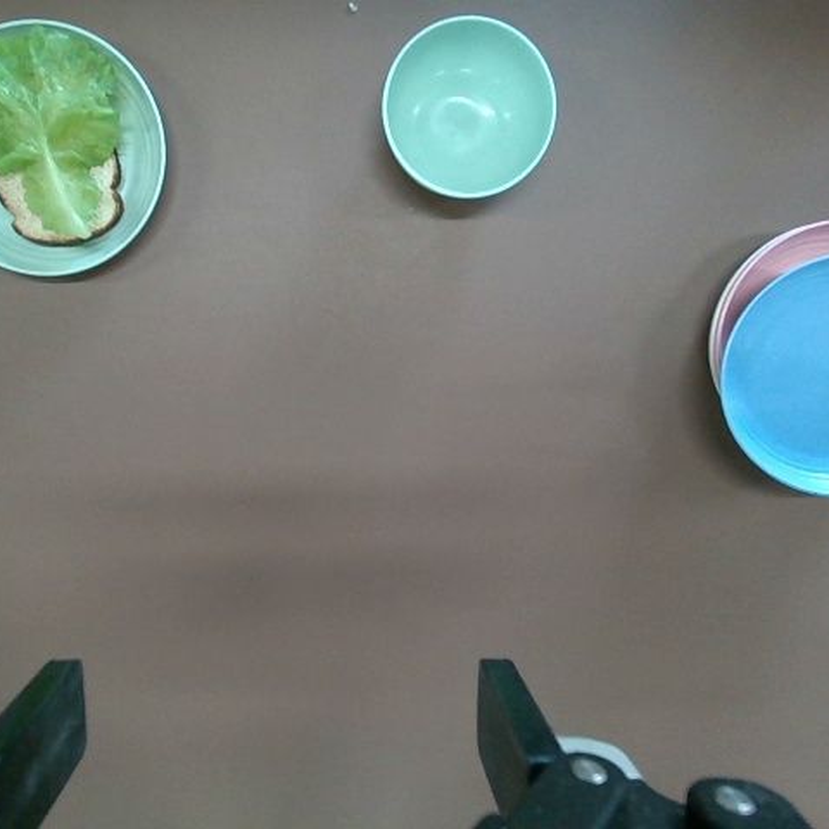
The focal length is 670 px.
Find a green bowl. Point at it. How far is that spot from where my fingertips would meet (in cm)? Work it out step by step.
Where the fingertips would meet: pixel (282, 674), depth ≈ 16.4 cm
Green bowl: pixel (468, 104), depth ≈ 55.1 cm
Ahead = object depth − fingertip depth = 55.1 − 16.4 = 38.7 cm
Right of the fingertips ≈ 12.9 cm
Down from the fingertips ≈ -32.5 cm
Straight-line distance = √(ahead² + right² + down²) = √(38.7² + 12.9² + (-32.5)²) = 52.2 cm
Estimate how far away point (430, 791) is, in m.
0.64
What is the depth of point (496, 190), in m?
0.52
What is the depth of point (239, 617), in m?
0.61
